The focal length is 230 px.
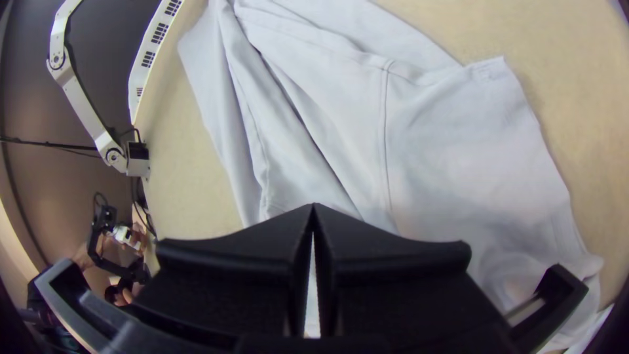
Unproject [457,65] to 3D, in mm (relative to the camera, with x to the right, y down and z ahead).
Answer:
(92, -55, 117)

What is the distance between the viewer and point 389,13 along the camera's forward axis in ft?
0.476

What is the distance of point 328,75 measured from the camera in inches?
5.80

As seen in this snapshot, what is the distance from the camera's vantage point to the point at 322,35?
0.160 metres

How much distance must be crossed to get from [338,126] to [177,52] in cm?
44.5

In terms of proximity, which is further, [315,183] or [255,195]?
[255,195]

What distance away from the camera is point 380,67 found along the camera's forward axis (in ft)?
0.416

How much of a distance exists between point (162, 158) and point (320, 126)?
379 mm

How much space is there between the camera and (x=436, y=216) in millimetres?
113

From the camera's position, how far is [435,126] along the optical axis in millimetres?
107

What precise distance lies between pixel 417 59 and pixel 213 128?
0.762 feet

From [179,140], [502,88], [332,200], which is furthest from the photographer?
[179,140]

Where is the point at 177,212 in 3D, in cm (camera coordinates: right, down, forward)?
(-23.3, 10.5, 32.0)

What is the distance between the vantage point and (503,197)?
9.8 cm

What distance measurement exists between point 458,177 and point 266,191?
0.134m

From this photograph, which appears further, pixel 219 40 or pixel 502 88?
pixel 219 40

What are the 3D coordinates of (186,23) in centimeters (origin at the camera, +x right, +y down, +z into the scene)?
(-29.2, -28.8, 38.9)

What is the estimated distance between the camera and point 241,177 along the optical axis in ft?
0.608

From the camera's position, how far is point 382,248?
4.6cm

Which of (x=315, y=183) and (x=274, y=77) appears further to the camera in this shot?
(x=274, y=77)

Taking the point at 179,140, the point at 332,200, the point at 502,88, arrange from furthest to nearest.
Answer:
the point at 179,140, the point at 332,200, the point at 502,88

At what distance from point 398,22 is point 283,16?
4.64 inches

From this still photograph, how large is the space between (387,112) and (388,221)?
0.208ft
